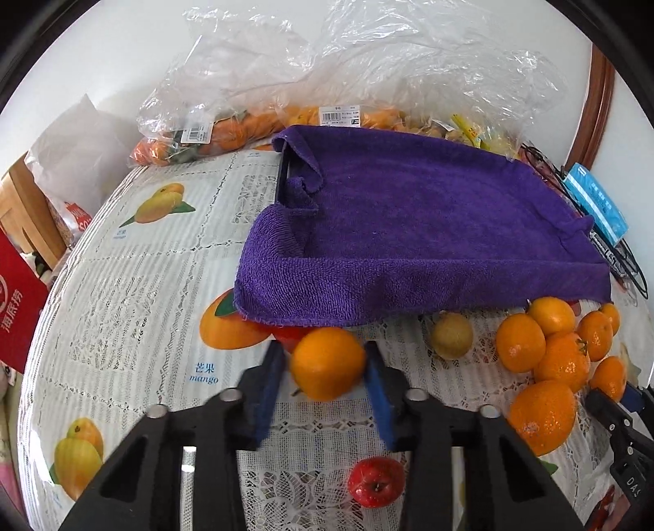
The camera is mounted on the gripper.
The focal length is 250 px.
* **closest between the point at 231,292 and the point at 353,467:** point at 353,467
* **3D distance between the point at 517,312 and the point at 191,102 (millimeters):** 367
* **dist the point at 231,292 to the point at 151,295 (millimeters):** 61
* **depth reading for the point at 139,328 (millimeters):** 127
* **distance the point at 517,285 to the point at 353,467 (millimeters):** 140
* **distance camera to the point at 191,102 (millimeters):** 196
